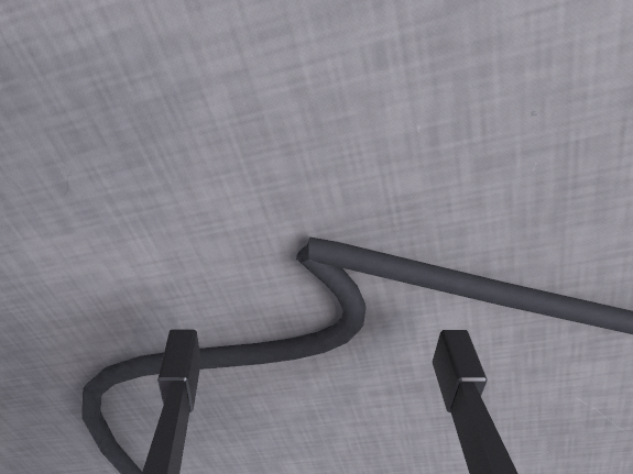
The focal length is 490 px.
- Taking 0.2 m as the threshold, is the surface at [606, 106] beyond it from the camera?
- no
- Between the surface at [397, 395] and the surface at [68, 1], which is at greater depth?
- the surface at [397, 395]
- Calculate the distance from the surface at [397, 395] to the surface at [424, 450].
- 0.038 m
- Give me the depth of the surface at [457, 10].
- 0.102 m
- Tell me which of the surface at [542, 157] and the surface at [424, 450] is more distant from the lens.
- the surface at [424, 450]
